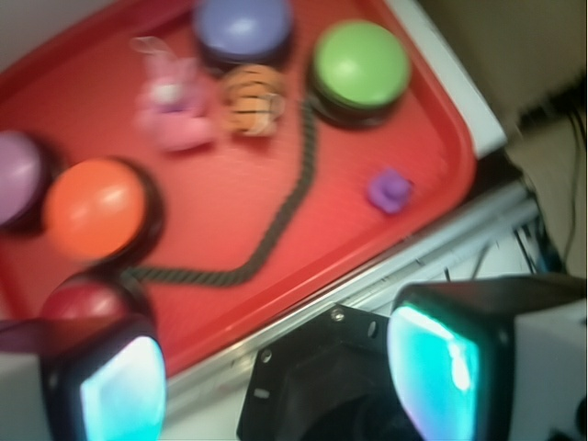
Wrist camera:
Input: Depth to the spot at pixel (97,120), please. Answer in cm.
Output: 24.9 cm.
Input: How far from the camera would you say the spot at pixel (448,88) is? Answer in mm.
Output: 265 mm.
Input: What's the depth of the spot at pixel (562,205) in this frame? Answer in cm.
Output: 23.9 cm.
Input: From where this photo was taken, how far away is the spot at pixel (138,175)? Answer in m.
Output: 0.222 m.
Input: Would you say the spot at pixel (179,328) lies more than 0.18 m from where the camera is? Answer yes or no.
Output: Yes.
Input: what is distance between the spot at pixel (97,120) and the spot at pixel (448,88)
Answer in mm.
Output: 311 mm.
